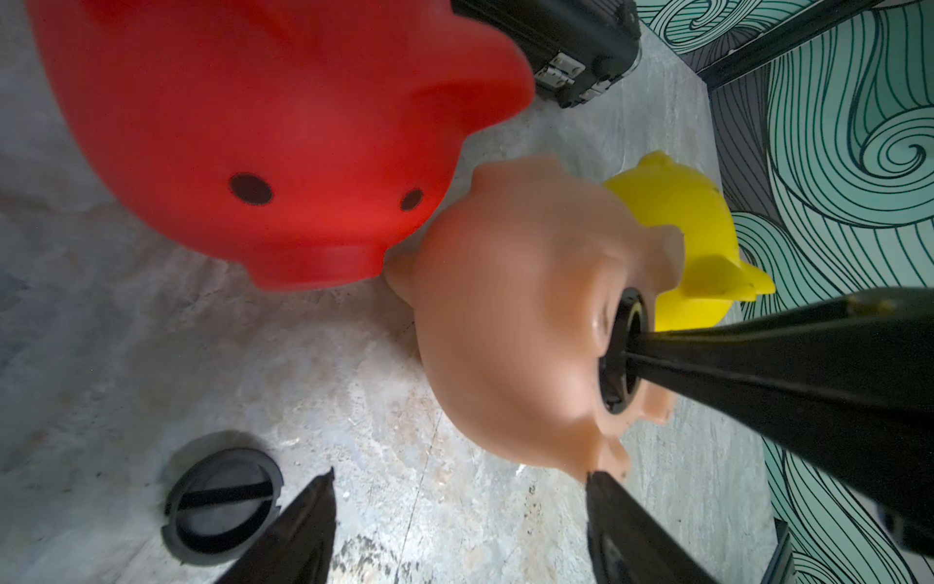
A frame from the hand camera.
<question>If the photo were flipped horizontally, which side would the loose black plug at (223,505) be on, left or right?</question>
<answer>Right.</answer>
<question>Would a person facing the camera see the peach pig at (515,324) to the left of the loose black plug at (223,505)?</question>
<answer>Yes.</answer>
